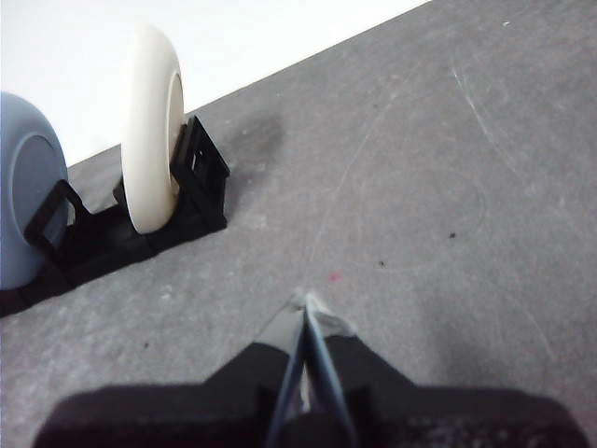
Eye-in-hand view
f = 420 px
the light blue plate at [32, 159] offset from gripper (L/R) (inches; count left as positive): +10.8
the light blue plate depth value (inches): 16.7
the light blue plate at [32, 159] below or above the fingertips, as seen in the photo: above
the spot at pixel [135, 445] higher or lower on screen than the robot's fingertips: lower
